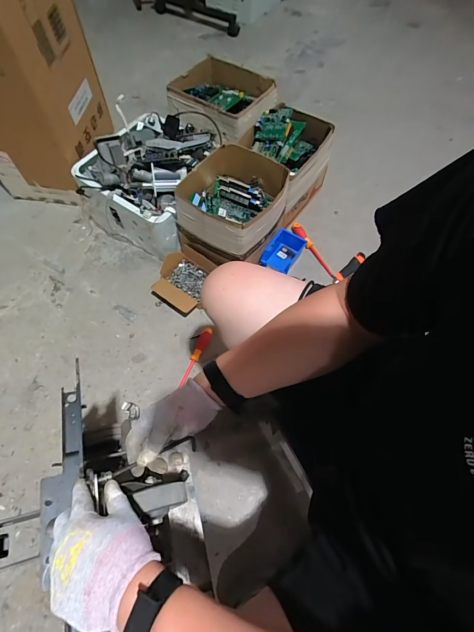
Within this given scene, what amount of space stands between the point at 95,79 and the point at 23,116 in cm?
30.1

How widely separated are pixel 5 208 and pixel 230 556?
1.365 meters

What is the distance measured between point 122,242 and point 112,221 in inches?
3.25

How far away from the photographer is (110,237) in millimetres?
1194

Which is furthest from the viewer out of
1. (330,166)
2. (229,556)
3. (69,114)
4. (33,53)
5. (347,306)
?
(330,166)

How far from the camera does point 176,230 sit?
3.430ft

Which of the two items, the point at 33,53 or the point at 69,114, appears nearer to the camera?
the point at 33,53

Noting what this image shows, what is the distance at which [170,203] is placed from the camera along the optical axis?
1.028 metres

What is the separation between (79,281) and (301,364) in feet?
3.047

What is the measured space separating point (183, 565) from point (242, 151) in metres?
1.004

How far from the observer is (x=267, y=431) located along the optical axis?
0.910 m

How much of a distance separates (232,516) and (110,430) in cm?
36.4

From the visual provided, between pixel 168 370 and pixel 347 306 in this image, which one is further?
pixel 168 370

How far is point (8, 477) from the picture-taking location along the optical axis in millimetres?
858

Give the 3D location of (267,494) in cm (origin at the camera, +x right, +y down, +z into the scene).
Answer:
(7.8, 45.2, 84.5)

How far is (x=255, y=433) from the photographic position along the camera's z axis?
0.910 meters

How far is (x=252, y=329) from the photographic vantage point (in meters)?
0.529

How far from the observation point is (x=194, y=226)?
0.967 metres

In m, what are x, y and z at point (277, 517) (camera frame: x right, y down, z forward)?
(0.100, 0.496, 0.821)

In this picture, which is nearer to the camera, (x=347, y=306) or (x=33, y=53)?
(x=347, y=306)

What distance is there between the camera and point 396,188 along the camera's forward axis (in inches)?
53.00

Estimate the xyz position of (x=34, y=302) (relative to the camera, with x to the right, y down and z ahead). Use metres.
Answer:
(-0.655, -0.045, 1.081)

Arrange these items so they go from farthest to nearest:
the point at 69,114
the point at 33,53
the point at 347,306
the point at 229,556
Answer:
the point at 69,114
the point at 33,53
the point at 229,556
the point at 347,306
